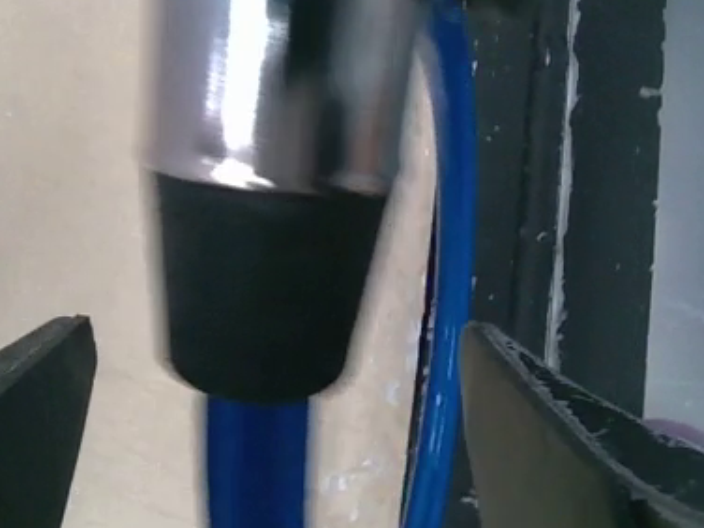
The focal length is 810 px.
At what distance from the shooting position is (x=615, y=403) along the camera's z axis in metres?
0.408

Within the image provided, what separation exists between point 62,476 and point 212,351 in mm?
58

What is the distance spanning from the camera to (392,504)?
1.334 ft

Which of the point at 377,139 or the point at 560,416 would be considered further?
the point at 560,416

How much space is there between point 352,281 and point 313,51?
2.1 centimetres

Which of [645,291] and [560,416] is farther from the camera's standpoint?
[645,291]

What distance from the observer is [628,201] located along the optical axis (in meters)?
0.425

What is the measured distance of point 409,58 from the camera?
2.55 inches

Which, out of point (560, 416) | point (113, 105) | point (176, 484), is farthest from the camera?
point (113, 105)

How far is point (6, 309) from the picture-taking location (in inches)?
16.44

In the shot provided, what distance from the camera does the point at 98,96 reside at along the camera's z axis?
1.434ft

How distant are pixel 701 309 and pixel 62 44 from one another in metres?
0.372

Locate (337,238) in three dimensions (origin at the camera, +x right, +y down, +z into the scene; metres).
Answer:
(-0.001, -0.002, 0.067)

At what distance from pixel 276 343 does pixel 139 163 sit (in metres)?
0.382

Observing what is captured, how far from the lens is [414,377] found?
0.416m

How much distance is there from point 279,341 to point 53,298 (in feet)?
1.248

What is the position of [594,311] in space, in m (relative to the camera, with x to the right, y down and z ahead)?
(0.122, 0.024, 0.416)

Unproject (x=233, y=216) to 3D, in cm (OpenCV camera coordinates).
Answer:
(-1.0, -0.4, 6.5)

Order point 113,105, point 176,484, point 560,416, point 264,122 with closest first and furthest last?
point 264,122 → point 560,416 → point 176,484 → point 113,105

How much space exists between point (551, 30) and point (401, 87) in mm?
406

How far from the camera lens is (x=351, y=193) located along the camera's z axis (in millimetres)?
65

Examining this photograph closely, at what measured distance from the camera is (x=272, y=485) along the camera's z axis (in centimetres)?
8.5
